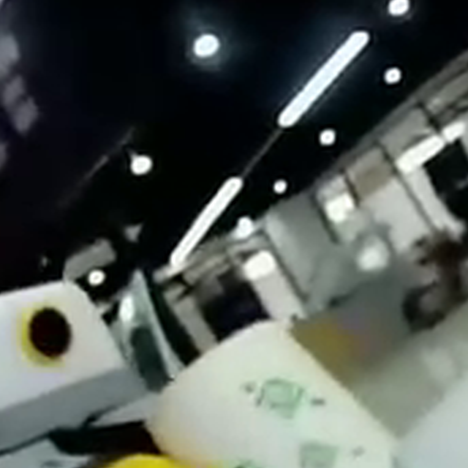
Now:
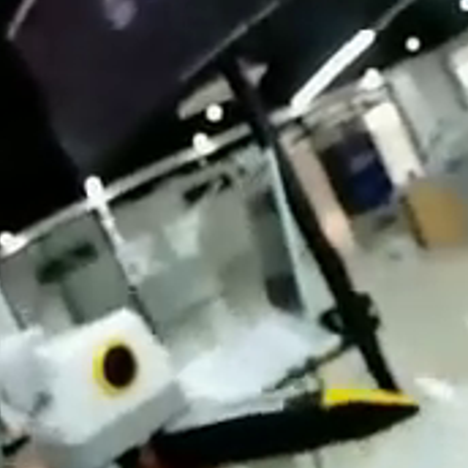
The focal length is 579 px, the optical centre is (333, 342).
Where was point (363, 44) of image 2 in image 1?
[232, 192]
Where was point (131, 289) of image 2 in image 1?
hidden
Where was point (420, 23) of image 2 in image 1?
[284, 164]
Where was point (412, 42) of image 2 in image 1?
[279, 184]
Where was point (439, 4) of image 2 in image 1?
[300, 141]
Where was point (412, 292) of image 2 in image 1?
hidden
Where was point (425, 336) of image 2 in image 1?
out of view
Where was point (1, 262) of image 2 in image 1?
out of view
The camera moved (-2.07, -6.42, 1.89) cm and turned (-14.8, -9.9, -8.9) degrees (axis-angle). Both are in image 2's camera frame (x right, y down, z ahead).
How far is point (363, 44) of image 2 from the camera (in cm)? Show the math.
Same point in image 1: (232, 192)
Lens distortion: too large to triangulate
Estimated depth: about 557.7 cm
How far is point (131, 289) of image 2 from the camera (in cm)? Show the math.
Same point in image 1: hidden, so can't triangulate
Estimated depth: about 613.0 cm
